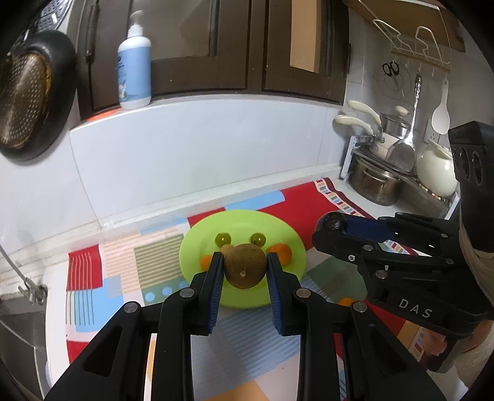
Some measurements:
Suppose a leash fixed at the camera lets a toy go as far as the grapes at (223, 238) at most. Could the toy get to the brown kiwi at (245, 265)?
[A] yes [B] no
A
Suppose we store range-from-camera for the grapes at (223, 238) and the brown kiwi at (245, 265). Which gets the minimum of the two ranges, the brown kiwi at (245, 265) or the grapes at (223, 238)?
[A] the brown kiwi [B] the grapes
A
